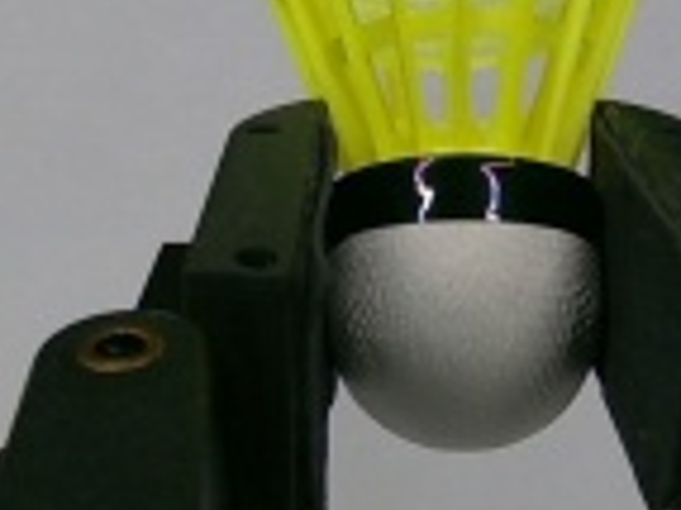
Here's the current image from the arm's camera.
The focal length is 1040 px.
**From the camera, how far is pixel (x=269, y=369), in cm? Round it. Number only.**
7

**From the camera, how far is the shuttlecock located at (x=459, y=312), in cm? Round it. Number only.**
8

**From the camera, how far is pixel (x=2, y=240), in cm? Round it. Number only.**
29

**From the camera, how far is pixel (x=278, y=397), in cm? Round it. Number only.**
8

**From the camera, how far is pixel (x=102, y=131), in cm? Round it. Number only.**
32

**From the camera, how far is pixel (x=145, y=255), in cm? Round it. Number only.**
29

